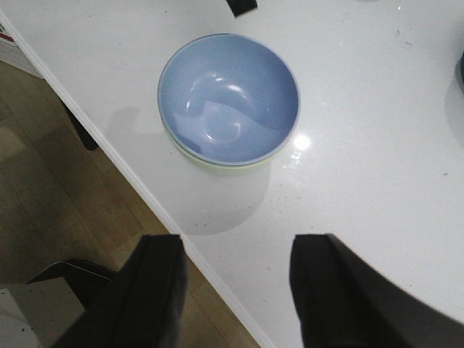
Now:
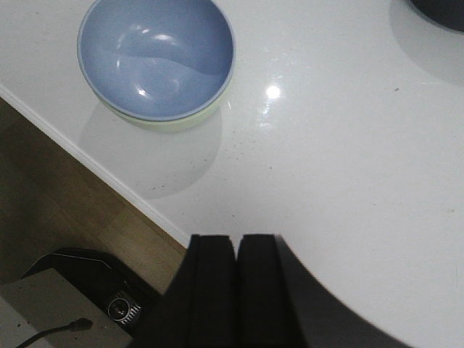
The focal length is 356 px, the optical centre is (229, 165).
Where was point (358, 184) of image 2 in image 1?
[396, 261]
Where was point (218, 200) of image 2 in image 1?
[256, 249]
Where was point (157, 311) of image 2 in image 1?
on the gripper
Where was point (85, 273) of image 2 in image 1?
[92, 289]
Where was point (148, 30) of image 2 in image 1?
[221, 79]
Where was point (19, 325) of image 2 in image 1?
[23, 330]
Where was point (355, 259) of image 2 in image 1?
hidden
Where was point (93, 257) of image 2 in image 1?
[101, 274]
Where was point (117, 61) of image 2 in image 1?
[188, 101]
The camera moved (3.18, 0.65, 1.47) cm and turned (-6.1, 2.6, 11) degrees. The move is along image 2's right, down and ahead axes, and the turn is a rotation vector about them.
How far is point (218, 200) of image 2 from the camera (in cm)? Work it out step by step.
Match in image 1: (256, 249)
Lens distortion: small
Corrected for the turn = (256, 249) rotated by (6.1, -2.6, -11) degrees = (251, 205)
Disparity in x = 251 − 218 = 33 px
Pixels from centre = 251 − 229 = 22 px
Depth = (focal length × move right − pixels from centre × move ahead) / disparity = (356 × 3.18 − 22 × 1.47) / 33 = (1132.08 − 32.34) / 33 = 1099.74 / 33 = 33.3 cm
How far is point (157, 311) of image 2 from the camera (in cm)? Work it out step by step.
Match in image 1: it moves with the camera, so can't triangulate
Depth by eye ≈ 7.9 cm
